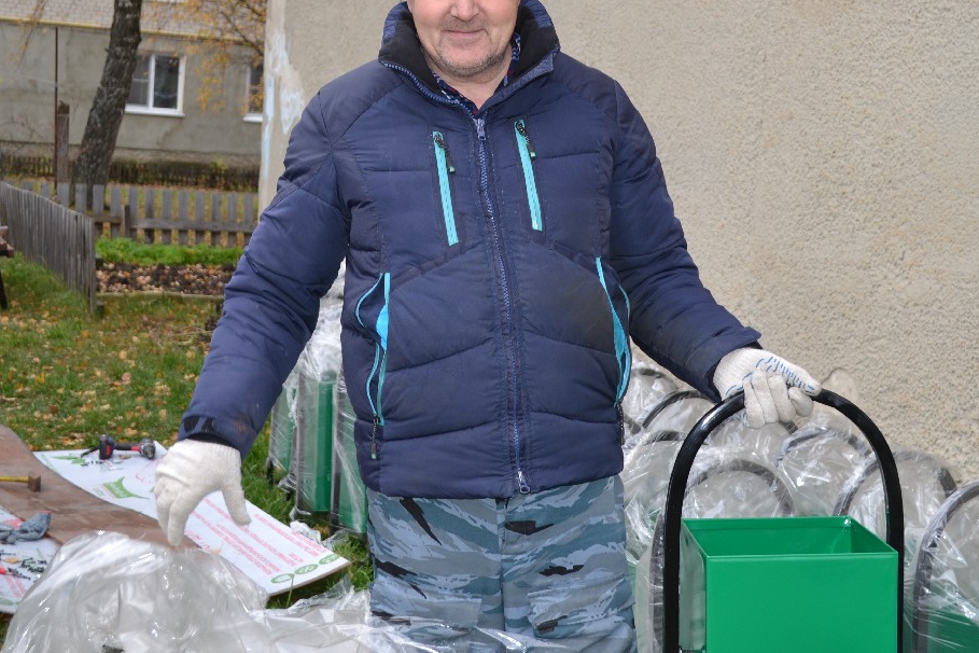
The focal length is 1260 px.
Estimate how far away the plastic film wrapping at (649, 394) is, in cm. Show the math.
Edge pixels: (681, 382), (626, 442)
Actual size ≈ 25.8 cm
Size in pixels = √((681 - 626)² + (442 - 382)²) = 81 px
Distance from the camera = focal length · actual size / size in pixels = 1260 · 25.8 / 81 = 401.3 cm
